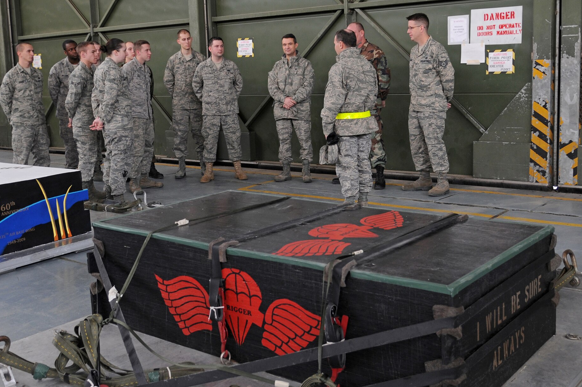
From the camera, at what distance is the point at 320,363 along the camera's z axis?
2322 millimetres

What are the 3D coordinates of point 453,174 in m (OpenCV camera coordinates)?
(2.21, -0.26, 8.31)

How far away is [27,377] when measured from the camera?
2920 mm

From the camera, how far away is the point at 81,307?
4.02 meters

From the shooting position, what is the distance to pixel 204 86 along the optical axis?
8.69 m

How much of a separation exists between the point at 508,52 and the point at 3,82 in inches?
263

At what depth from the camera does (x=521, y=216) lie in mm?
6159

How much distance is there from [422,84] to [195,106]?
3.57 meters

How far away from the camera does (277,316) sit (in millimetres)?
2677

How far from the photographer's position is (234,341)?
9.46ft

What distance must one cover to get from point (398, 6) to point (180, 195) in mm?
3928

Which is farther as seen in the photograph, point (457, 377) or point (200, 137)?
point (200, 137)

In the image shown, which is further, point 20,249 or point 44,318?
point 20,249

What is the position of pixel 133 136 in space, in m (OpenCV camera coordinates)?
(-1.92, -0.69, 7.38)

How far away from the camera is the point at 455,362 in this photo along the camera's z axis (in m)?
2.21

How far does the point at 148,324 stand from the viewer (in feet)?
10.6

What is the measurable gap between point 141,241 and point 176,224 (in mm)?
202

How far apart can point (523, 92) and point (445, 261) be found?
18.8 feet

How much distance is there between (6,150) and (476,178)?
1028cm

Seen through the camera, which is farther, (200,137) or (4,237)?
(200,137)

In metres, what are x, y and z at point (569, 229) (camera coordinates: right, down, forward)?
(2.54, 0.33, 5.58)

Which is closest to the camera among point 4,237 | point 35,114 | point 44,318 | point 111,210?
point 44,318

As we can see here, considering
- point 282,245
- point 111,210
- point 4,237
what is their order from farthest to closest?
point 111,210 > point 4,237 > point 282,245
